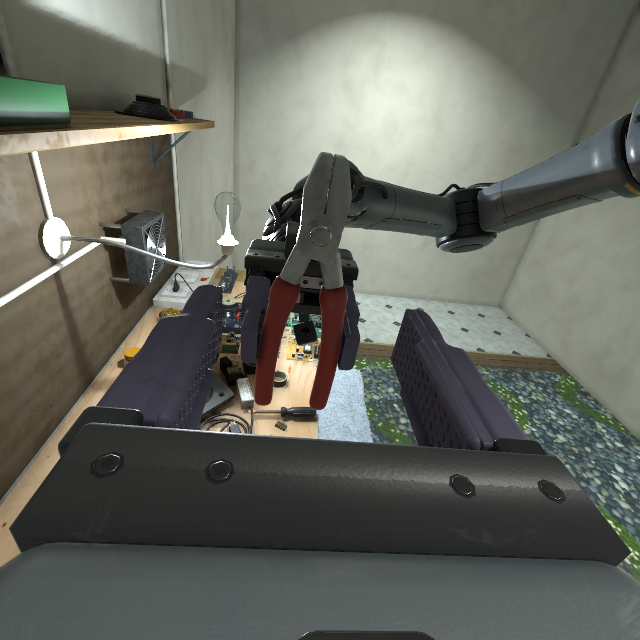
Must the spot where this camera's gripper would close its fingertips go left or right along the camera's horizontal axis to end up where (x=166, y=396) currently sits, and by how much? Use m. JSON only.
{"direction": "left", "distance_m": 0.034}

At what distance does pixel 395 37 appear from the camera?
2289 millimetres

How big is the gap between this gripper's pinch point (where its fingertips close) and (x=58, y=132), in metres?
0.448

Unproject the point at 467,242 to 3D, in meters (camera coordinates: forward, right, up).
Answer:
(0.560, 0.242, 0.127)

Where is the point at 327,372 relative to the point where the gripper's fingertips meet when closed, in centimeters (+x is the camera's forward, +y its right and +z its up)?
(8.0, 0.8, -3.4)

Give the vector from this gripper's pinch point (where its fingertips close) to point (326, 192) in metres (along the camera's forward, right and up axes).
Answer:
(0.019, 0.007, 0.067)

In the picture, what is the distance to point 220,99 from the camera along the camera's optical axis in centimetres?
199.7

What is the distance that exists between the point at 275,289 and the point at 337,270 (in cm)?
3.8

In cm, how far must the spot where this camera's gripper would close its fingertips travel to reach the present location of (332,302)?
5.3

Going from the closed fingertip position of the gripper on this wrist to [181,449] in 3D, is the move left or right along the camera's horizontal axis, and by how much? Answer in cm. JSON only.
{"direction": "left", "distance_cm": 2.1}

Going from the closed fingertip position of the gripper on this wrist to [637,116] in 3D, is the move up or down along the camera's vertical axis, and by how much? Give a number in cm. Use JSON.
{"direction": "up", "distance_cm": 20.7}

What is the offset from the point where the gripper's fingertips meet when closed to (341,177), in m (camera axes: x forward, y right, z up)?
(0.016, 0.014, 0.073)

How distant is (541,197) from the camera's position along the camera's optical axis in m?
0.445

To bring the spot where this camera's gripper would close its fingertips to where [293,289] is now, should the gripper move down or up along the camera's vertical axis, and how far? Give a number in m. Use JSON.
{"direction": "up", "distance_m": 0.020}

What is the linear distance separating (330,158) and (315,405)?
0.540ft

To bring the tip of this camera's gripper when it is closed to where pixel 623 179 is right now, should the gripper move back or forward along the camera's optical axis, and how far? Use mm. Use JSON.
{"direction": "forward", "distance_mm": 217}

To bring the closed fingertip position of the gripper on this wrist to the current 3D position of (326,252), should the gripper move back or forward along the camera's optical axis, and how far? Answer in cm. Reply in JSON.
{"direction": "forward", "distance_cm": 3.6}

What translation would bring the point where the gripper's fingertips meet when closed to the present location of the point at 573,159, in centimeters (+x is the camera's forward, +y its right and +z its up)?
(25.2, 30.4, 19.3)

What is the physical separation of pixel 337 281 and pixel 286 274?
0.030m

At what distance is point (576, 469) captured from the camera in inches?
69.50
